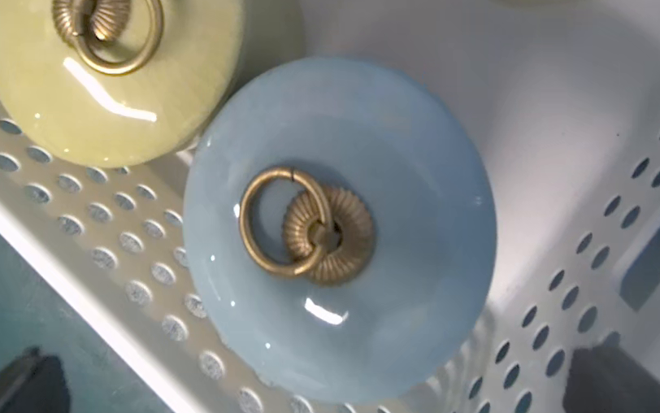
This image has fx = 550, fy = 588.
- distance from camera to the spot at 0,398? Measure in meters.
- about 0.084 m
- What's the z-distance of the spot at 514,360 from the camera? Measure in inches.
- about 8.1 in
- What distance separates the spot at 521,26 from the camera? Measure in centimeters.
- about 20.6 cm
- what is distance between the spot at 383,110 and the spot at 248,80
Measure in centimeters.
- about 4.2 cm
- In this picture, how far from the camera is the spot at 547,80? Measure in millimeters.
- about 209 mm
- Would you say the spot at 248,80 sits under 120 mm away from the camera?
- nope
